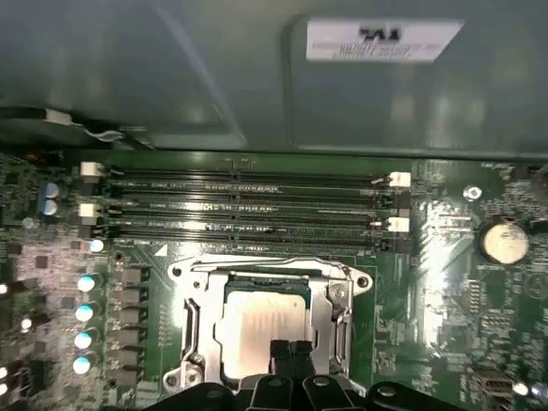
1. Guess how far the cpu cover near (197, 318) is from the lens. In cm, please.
18.5 cm
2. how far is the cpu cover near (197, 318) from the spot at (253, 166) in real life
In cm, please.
8.1 cm
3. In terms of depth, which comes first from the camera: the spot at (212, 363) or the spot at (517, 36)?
the spot at (517, 36)
